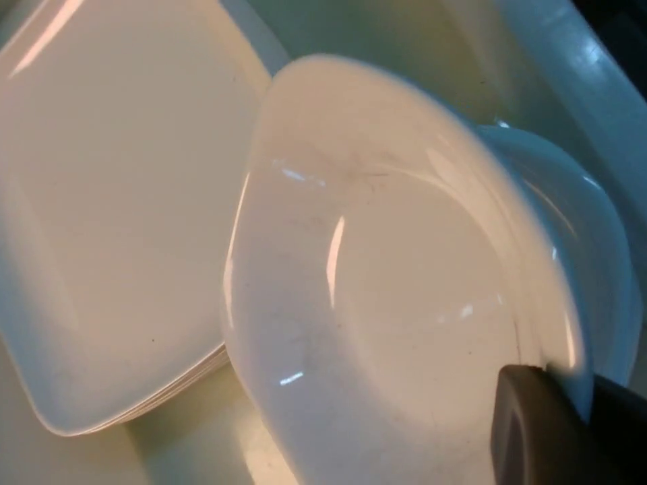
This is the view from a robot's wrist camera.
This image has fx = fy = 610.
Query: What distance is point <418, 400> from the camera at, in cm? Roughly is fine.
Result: Looks like 17 cm.
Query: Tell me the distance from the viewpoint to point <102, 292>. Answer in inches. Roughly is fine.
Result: That's 14 in.
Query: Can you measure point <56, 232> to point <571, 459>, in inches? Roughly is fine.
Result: About 14 in apart.
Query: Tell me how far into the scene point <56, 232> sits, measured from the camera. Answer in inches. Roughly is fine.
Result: 15 in.
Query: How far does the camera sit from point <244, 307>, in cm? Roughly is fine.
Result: Depth: 18 cm.
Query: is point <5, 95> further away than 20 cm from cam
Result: Yes
